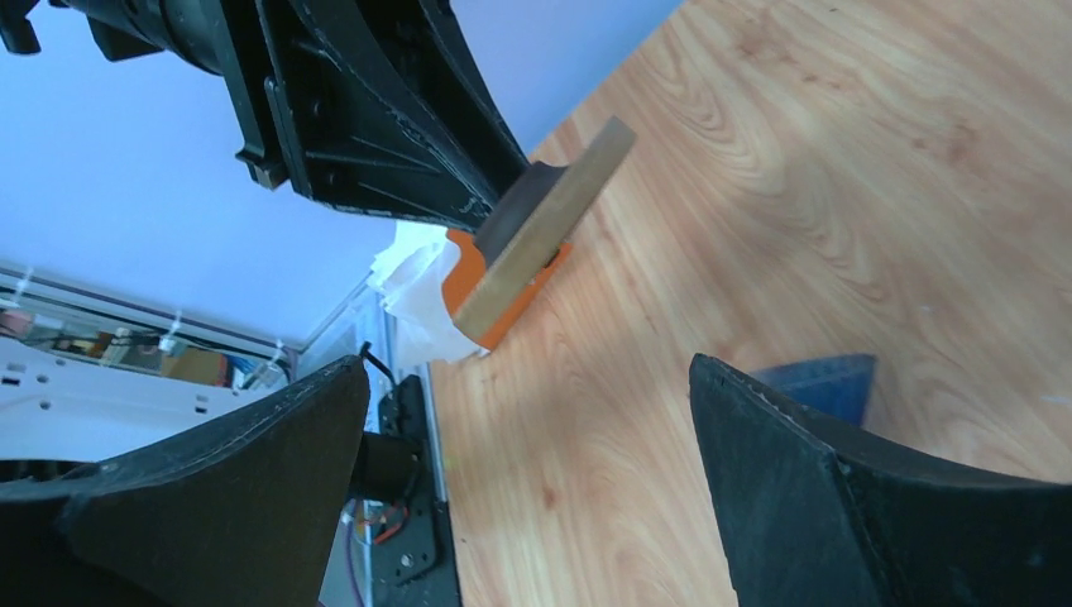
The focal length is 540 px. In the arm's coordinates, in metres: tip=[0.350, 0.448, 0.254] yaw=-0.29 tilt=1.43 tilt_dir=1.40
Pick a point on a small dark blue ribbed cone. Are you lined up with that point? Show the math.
Small dark blue ribbed cone: pixel (824, 382)
Where the gripper would land if it went straight down: (796, 487)
Offset right in the image ≈ 0.032 m
Offset up in the image ≈ 0.050 m
Image right, in the arm's axes = (cos(yaw), sin(yaw)) = (cos(-0.29), sin(-0.29)) = (0.958, -0.286)
Image up, in the arm's axes = (-sin(yaw), cos(yaw)) = (0.286, 0.958)
Move = offset right * image right + offset up * image up = 0.032 * (0.958, -0.286) + 0.050 * (0.286, 0.958) = (0.045, 0.039) m
New position = tip + move = (0.350, 0.448) + (0.045, 0.039) = (0.395, 0.487) m
Length of the move = sqrt(0.045^2 + 0.039^2) = 0.060 m
Lined up (within 0.02 m)? 0.060 >= 0.02, so no
